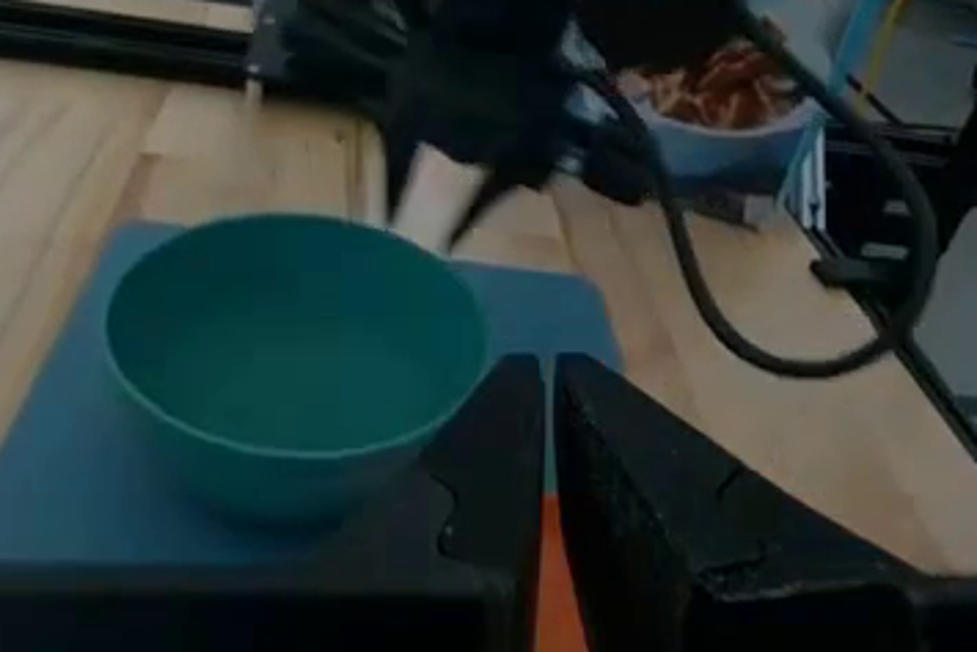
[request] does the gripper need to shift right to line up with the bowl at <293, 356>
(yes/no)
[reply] no
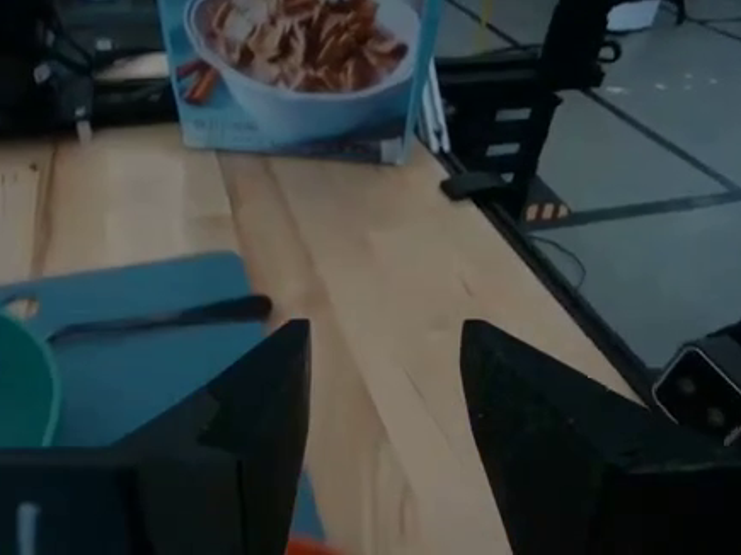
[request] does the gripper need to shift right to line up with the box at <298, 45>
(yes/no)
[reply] no
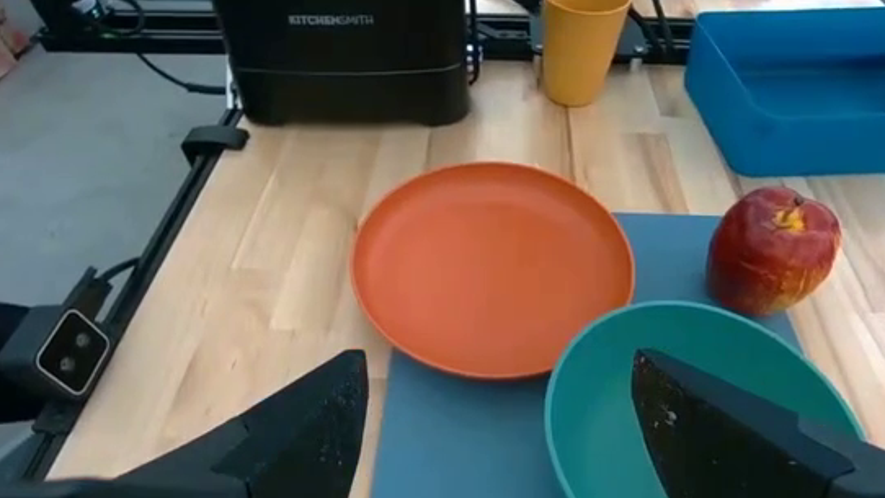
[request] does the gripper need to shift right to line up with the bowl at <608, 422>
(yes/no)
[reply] yes
